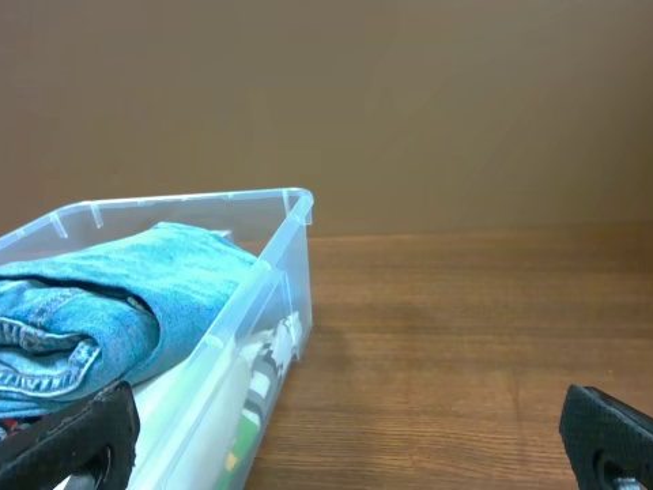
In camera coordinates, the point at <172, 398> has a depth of 0.194 meters.
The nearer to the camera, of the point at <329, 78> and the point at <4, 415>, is the point at <4, 415>.
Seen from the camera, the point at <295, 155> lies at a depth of 0.589 meters.
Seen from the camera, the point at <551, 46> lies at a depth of 0.472 meters.
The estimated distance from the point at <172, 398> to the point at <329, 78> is 0.440 meters.
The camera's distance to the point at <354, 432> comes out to 0.320 meters.
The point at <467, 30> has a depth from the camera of 0.482 meters.
